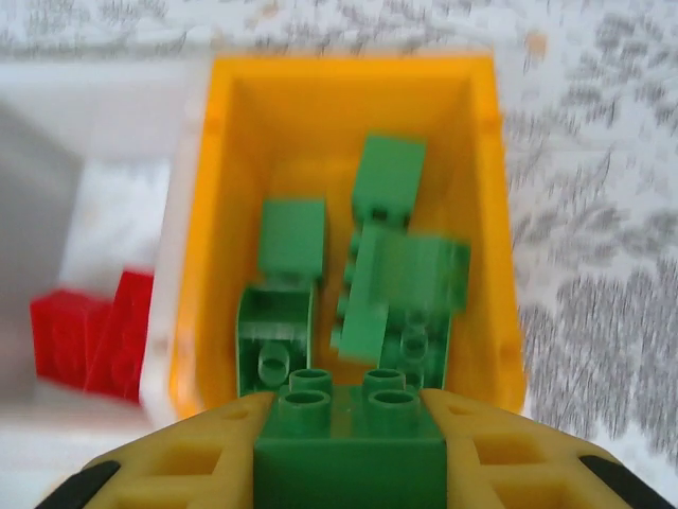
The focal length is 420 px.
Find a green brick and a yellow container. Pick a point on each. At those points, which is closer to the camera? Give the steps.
Green brick: pixel (368, 439), depth ≈ 6.3 cm
Yellow container: pixel (288, 121), depth ≈ 19.9 cm
Comparison: 6.3 < 19.9
Closer to the camera: green brick
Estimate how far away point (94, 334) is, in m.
0.201
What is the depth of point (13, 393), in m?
0.206
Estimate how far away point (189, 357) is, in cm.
14.4
